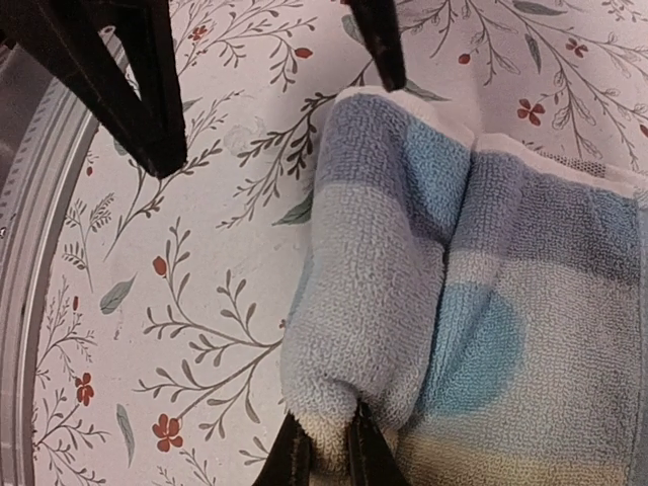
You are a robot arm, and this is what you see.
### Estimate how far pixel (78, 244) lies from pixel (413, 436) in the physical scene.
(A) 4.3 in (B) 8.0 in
(B) 8.0 in

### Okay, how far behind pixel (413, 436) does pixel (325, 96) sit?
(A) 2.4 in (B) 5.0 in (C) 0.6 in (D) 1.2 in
(A) 2.4 in

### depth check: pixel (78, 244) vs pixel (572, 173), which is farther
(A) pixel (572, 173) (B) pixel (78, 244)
(B) pixel (78, 244)

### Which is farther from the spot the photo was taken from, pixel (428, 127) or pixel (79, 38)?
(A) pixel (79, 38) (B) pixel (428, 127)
(B) pixel (428, 127)

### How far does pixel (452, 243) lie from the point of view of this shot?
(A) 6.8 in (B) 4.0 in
(B) 4.0 in

